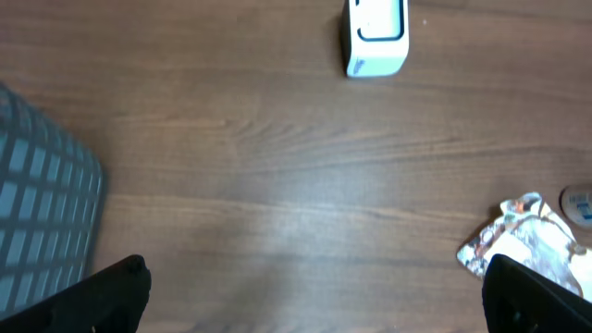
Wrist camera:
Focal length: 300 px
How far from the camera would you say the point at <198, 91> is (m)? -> It's about 0.466 m away.
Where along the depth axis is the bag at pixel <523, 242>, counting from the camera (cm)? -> The depth is 42.2 cm.
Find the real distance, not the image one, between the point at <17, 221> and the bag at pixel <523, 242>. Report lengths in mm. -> roughly 579 mm
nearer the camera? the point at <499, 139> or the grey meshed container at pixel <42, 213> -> The grey meshed container at pixel <42, 213> is closest.
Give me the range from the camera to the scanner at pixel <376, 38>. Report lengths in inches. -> About 17.3 in.
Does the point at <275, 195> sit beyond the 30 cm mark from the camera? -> Yes
